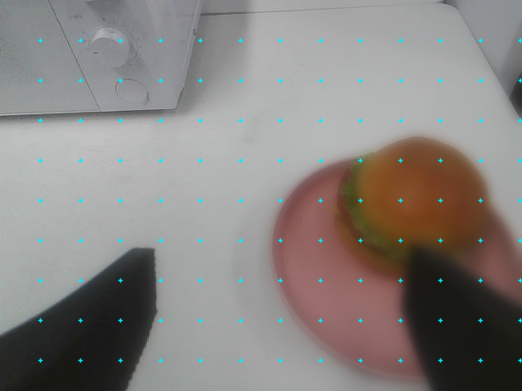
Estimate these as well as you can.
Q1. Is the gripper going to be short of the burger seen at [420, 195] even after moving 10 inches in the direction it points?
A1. Nope

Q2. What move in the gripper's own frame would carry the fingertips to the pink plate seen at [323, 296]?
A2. Right: 1.6 inches, down: 6.5 inches, forward: 8.1 inches

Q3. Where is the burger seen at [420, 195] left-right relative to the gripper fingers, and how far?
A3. Right: 4.2 inches

